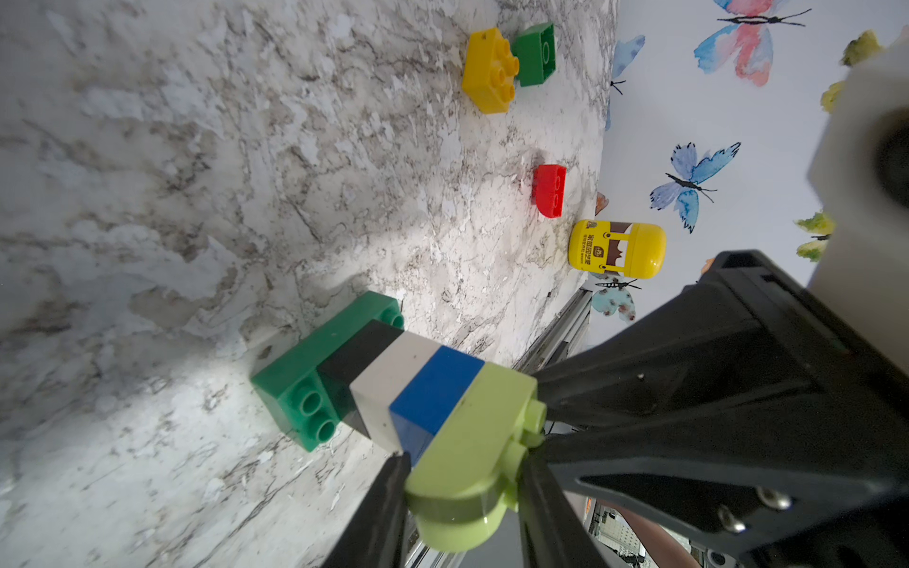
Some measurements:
Input: fingertips—the lime brick seen at 472,442 distance?
Output: About 1.6 centimetres
